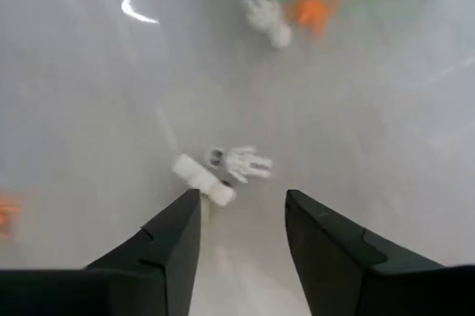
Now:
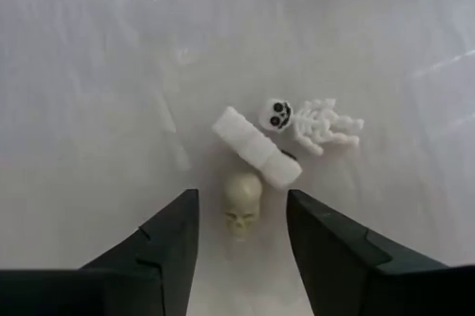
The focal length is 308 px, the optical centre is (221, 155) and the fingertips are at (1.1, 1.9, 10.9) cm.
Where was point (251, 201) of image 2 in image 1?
[204, 213]
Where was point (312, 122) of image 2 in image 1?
[237, 162]
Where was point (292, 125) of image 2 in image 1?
[224, 164]
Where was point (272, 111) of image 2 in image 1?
[210, 155]
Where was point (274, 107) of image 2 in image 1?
[211, 152]
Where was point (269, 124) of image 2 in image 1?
[210, 163]
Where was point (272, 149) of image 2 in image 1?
[213, 180]
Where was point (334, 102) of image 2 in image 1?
[251, 149]
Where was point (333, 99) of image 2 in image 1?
[251, 147]
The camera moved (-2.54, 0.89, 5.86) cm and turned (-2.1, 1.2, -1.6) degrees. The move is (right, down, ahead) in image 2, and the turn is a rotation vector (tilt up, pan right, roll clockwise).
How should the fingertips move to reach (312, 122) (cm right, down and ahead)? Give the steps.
Match in image 1: (237, 162)
Lens distortion: small
With the camera's turn undone = (237, 162) rotated by (2.1, -1.2, 1.6) degrees = (230, 151)
Parallax in x = 230 - 312 = -82 px
Pixels from centre = 230 - 221 = 9 px
Depth = (focal length * move right - pixels from centre * move ahead) / parallax = (308 * (-2.54) - 9 * 5.86) / (-82) = (-782.32 - 52.74) / (-82) = -835.06 / (-82) = 10.2 cm
Right of the camera = (x - centre x) * depth / focal length = (312 - 221) * 10.2 / 308 = 3.0 cm
Down from the camera = (y - centre y) * depth / focal length = (122 - 155) * 10.2 / 308 = -1.1 cm
From the fingertips = (right, down, depth) - fingertips = (3.0, -1.1, 10.2) - (1.1, 1.9, 10.9) = (1.9, -3.0, -0.7) cm
If I closed now, would that point be between the fingertips? no
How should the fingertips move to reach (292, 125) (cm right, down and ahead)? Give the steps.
Match in image 1: (224, 164)
Lens distortion: small
With the camera's turn undone = (224, 164) rotated by (2.1, -1.2, 1.6) degrees = (217, 153)
Parallax in x = 217 - 292 = -75 px
Pixels from centre = 217 - 221 = -4 px
Depth = (focal length * move right - pixels from centre * move ahead) / parallax = (308 * (-2.54) - (-4) * 5.86) / (-75) = (-782.32 - (-23.44)) / (-75) = -758.88 / (-75) = 10.1 cm
Right of the camera = (x - centre x) * depth / focal length = (292 - 221) * 10.1 / 308 = 2.3 cm
Down from the camera = (y - centre y) * depth / focal length = (125 - 155) * 10.1 / 308 = -1.0 cm
From the fingertips = (right, down, depth) - fingertips = (2.3, -1.0, 10.1) - (1.1, 1.9, 10.9) = (1.2, -2.9, -0.8) cm
If I closed now, would that point be between the fingertips? no
